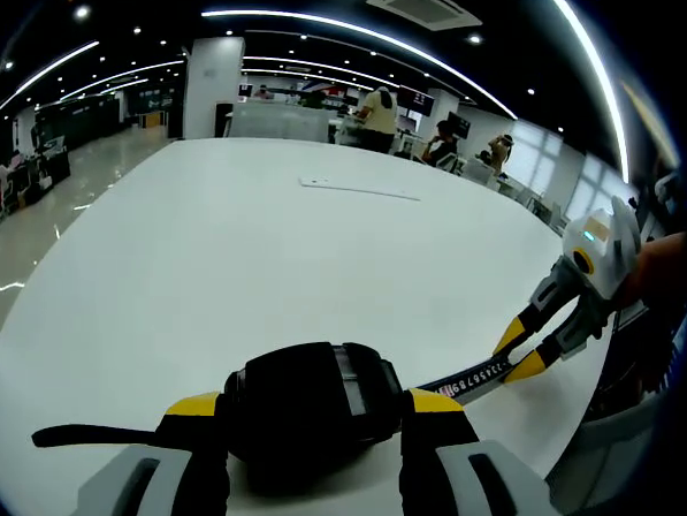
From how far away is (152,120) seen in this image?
3745mm

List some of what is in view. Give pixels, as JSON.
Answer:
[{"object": "black strap", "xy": [98, 435]}]

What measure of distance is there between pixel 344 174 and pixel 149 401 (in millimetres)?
594

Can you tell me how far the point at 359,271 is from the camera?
0.276 metres

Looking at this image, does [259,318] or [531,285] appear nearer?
[259,318]

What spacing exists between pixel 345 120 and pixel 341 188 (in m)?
3.125

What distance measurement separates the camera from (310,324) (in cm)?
20.0

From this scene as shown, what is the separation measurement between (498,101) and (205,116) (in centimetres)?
717.1

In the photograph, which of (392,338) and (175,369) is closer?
(175,369)

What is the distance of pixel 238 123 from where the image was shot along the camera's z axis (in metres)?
0.962

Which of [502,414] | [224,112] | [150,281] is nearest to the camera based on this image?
[502,414]

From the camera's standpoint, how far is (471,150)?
18.773ft

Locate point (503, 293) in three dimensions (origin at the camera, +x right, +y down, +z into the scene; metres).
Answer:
(0.249, 0.049, 0.317)

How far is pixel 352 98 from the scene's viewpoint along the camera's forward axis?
551.5 centimetres

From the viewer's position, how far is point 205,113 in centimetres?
414.4

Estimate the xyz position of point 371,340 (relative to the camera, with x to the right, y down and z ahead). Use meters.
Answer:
(0.024, 0.070, 0.200)

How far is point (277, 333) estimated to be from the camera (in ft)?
0.605

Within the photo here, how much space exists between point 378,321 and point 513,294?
0.876 feet
